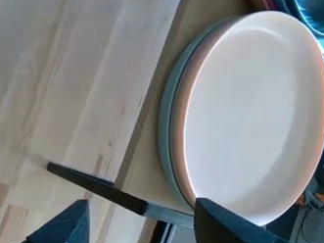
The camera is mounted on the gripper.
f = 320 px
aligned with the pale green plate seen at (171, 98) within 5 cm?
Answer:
Yep.
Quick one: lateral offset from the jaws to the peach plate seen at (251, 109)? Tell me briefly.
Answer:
11.4 cm right to line up with the peach plate seen at (251, 109).
